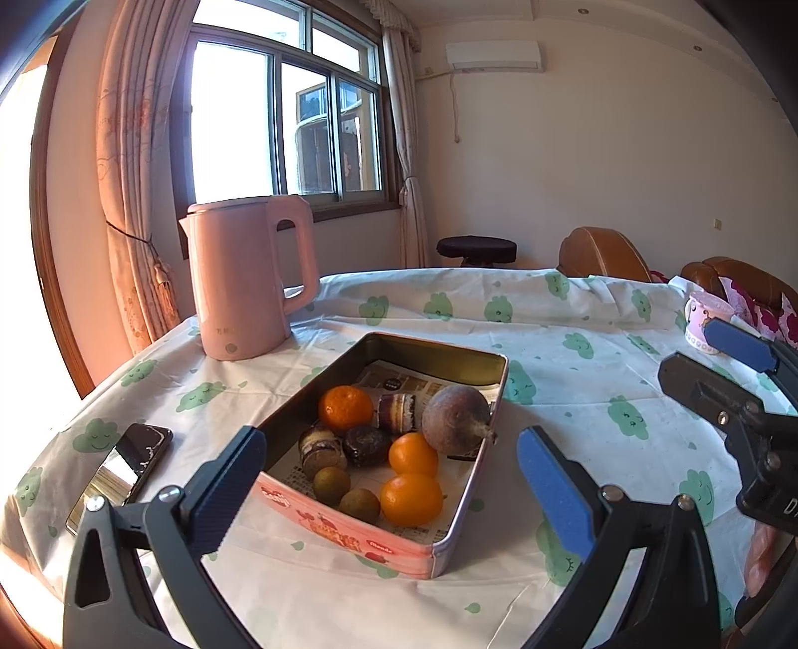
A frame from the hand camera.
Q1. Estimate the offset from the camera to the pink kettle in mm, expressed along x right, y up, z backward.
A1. (-185, 78, -352)

